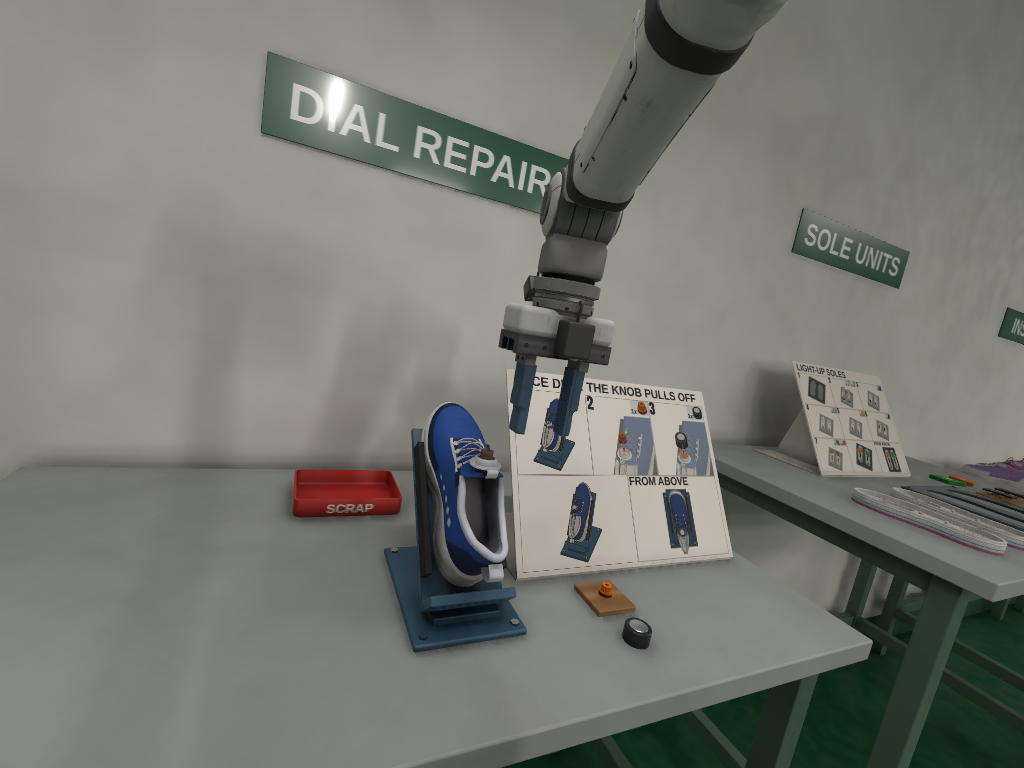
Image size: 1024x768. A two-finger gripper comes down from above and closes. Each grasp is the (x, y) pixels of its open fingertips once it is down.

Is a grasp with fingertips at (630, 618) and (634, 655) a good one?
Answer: Yes

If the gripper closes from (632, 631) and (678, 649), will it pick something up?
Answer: No

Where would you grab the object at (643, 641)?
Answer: [[614, 628], [659, 647]]

